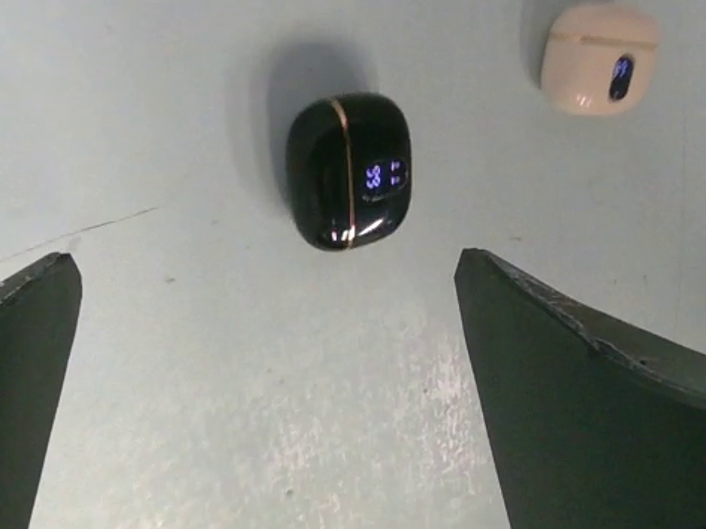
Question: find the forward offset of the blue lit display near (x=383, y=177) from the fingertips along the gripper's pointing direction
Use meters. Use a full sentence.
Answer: The approach-axis offset between the TCP and the blue lit display near (x=383, y=177) is 0.057 m.

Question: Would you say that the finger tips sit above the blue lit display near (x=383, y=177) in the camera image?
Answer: No.

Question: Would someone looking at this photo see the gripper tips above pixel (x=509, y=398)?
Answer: Yes.

